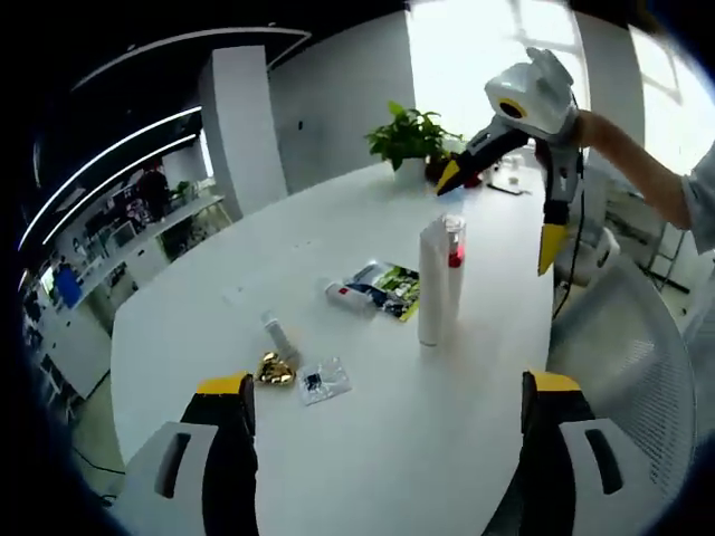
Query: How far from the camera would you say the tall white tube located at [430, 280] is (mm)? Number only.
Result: 219
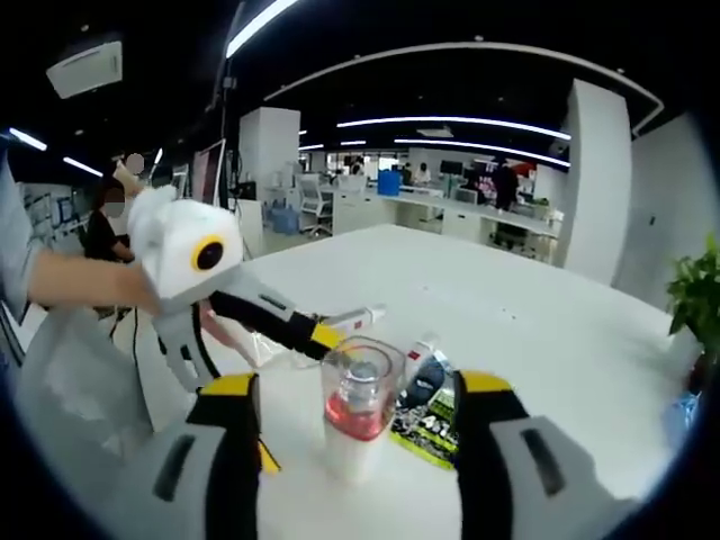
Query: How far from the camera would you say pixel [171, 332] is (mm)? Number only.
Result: 119
